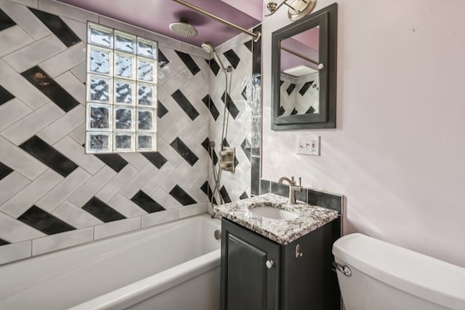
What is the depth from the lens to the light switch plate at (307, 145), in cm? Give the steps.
Edge pixels: (295, 145), (320, 145)
Actual size across the view: about 14.9 cm
Size in pixels = 320 - 295 = 25 px
Focal length: about 210 px
Distance from the camera = focal length * actual size / size in pixels = 210 * 14.9 / 25 = 125.2 cm
